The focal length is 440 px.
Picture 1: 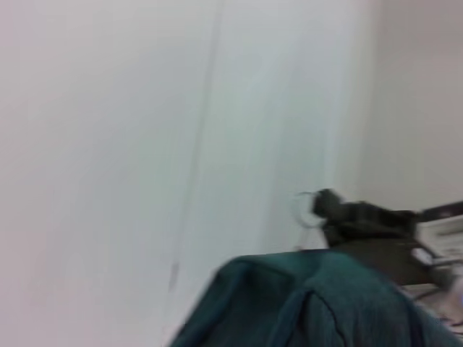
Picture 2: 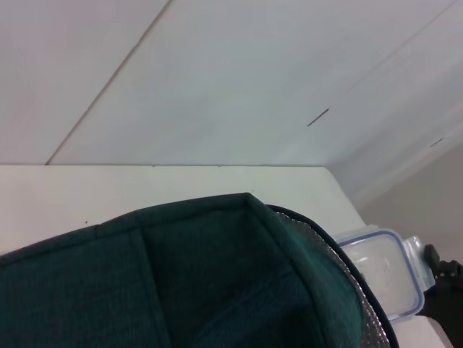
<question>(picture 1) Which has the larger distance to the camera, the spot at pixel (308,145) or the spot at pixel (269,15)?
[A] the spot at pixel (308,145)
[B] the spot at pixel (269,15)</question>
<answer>[A] the spot at pixel (308,145)</answer>
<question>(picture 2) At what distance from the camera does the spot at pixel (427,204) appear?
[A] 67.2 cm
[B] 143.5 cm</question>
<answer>[B] 143.5 cm</answer>
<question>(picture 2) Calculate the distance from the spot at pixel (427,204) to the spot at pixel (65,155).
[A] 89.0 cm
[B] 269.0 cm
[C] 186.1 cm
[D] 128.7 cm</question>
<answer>[D] 128.7 cm</answer>
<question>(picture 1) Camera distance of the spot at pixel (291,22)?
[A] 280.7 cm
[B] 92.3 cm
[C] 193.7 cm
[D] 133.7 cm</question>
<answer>[B] 92.3 cm</answer>
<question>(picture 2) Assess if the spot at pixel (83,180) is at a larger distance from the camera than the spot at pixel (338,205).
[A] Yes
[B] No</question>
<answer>[B] No</answer>
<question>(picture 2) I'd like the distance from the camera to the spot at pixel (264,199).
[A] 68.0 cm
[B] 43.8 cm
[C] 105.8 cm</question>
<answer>[A] 68.0 cm</answer>
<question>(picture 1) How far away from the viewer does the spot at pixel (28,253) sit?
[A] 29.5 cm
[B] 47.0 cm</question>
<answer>[B] 47.0 cm</answer>
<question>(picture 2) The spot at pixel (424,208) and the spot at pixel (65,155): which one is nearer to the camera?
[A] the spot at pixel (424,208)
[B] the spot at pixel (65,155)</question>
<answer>[B] the spot at pixel (65,155)</answer>
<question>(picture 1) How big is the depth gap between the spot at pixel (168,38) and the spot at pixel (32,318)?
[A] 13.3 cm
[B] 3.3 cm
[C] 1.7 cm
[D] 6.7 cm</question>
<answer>[A] 13.3 cm</answer>
